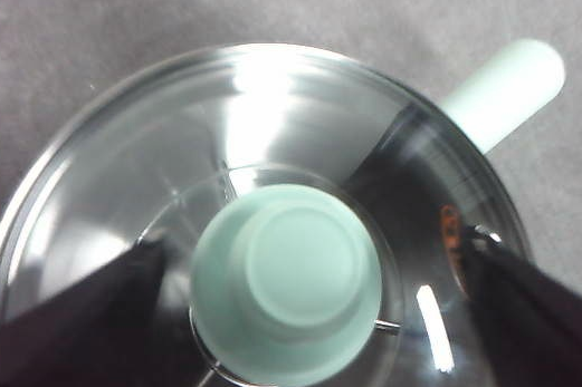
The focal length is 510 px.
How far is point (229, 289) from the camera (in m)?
0.112
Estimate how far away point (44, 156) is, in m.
0.149
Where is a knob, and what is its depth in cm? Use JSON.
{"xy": [285, 281], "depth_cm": 10.7}
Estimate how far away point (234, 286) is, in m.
0.111
